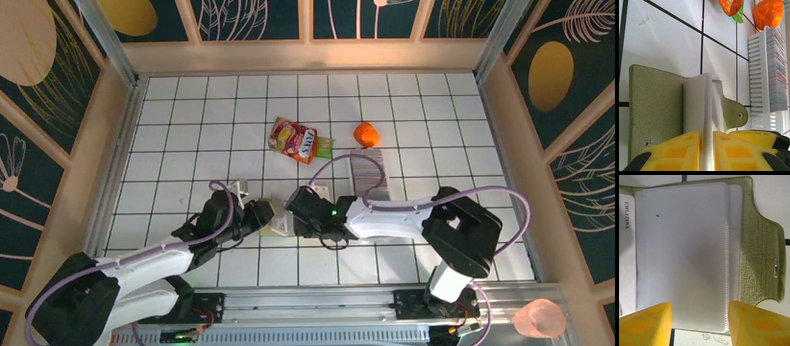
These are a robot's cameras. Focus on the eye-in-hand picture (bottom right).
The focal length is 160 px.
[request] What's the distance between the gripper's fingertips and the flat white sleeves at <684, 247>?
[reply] It's 4.0 cm.
